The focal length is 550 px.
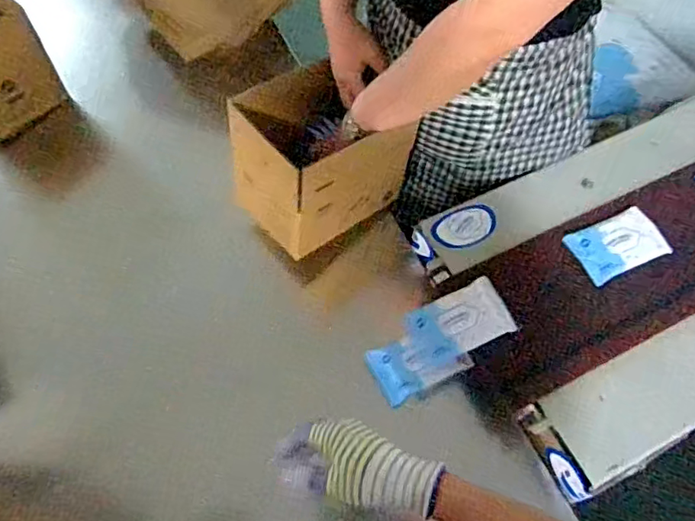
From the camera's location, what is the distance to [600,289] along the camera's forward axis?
0.788 meters

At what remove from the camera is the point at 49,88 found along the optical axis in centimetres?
110.4

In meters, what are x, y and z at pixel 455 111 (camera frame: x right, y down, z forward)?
(0.157, -0.216, 0.800)

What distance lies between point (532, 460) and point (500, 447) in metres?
0.054

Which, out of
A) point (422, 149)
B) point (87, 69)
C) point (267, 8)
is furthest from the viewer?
point (87, 69)

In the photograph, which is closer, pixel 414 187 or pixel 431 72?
pixel 431 72

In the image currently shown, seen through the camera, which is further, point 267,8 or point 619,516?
point 267,8

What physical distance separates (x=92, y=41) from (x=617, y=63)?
134.0 cm

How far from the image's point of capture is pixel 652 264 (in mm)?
802

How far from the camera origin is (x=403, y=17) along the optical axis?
0.776 meters

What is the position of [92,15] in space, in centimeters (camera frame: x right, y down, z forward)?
(-60.3, -58.1, 132.8)

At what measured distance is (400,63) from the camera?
27.01 inches

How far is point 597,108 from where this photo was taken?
4.557ft

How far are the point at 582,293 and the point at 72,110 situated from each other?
3.385 ft

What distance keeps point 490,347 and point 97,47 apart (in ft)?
3.748

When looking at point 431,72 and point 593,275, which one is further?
point 593,275

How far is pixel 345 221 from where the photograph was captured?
891 millimetres

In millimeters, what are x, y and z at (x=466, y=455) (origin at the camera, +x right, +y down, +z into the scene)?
(187, 304, 864)

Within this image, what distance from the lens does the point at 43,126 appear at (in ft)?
3.742

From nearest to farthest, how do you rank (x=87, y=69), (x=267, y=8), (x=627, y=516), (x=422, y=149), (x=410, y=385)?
(x=627, y=516) < (x=410, y=385) < (x=422, y=149) < (x=267, y=8) < (x=87, y=69)

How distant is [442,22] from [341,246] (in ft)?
1.575

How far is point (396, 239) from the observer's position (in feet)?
3.223

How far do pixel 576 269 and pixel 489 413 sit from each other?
0.254 m
